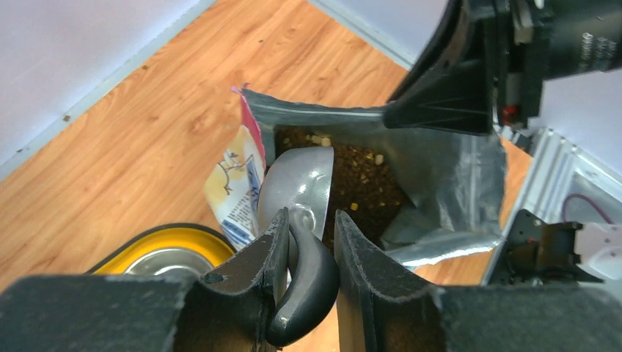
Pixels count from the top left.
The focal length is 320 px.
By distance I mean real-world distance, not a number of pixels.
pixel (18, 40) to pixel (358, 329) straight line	538 millimetres
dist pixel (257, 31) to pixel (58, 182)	430 millimetres
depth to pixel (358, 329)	74 millimetres
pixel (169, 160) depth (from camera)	512 millimetres
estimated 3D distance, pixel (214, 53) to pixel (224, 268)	593 millimetres
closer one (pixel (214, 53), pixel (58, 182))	pixel (58, 182)
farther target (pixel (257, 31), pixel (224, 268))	pixel (257, 31)
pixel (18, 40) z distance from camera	391 millimetres
